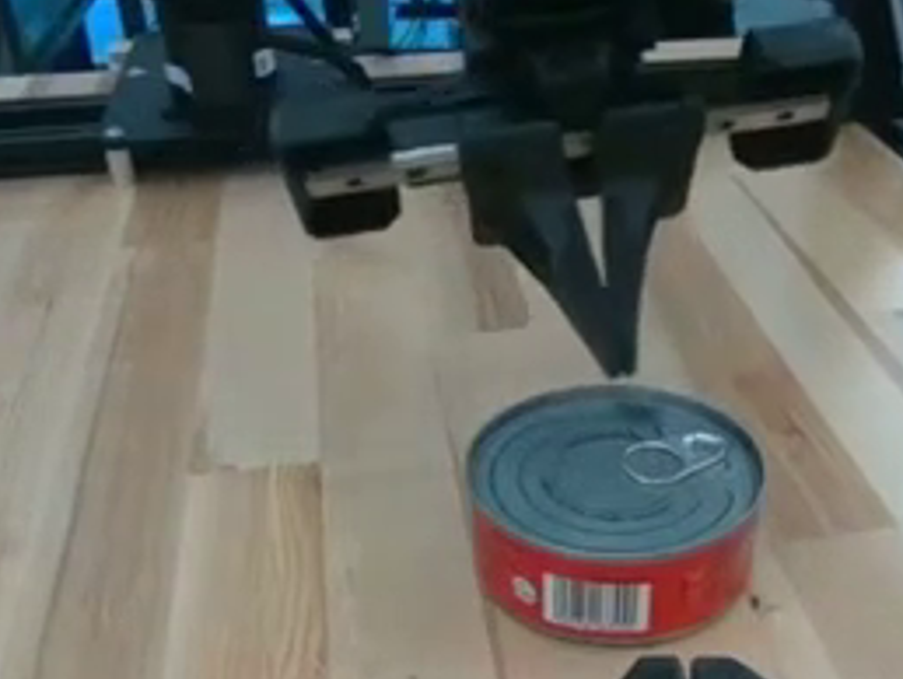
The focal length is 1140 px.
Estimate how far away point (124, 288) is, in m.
0.487
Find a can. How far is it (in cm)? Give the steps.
Position in the image: (610, 467)
Endpoints: (474, 514), (757, 514)
Apparent size = 757 - 474 = 283 px
Real size ≈ 7.7 cm
Distance = focal length * real size / apparent size = 1140 * 7.7 / 283 = 31.0 cm
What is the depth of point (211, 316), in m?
0.467
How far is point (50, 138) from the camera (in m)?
0.586
